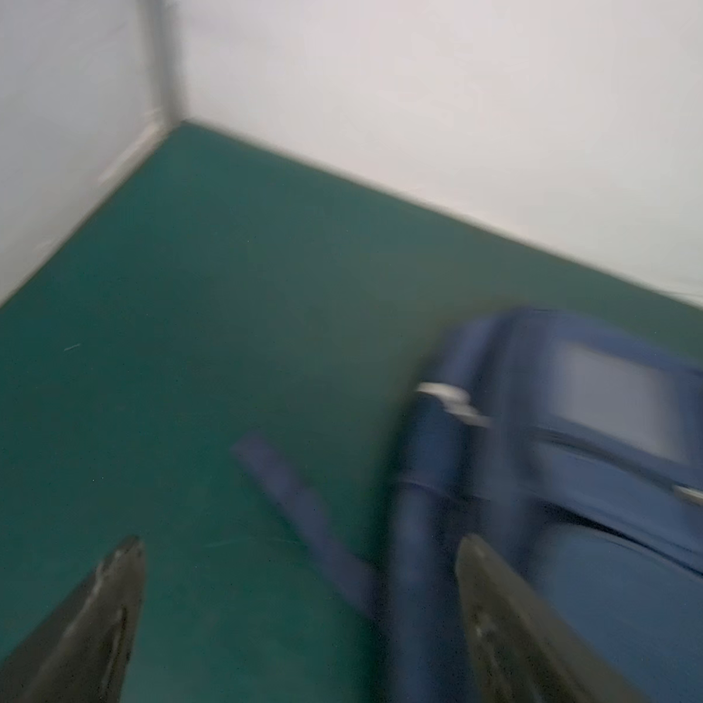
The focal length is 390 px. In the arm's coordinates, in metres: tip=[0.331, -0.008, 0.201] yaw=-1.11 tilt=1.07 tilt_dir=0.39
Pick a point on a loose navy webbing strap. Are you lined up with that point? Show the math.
Loose navy webbing strap: at (282, 487)
Where the gripper would land if lowered vertically: (268, 606)
Offset right in the image ≈ 0.008 m
Offset up in the image ≈ 0.070 m
Image right, in the arm's axes = (cos(yaw), sin(yaw)) = (cos(-1.11), sin(-1.11)) = (0.445, -0.896)
Image up, in the arm's axes = (-sin(yaw), cos(yaw)) = (0.896, 0.445)
Move = offset right · image right + offset up · image up = 0.008 · (0.445, -0.896) + 0.070 · (0.896, 0.445) = (0.066, 0.024) m
Goal = tip + move = (0.331, -0.008) + (0.066, 0.024) = (0.397, 0.016) m
Length of the move = √(0.066² + 0.024²) = 0.070 m
Lined up (within 0.02 m)? 0.070 ≥ 0.02, so no
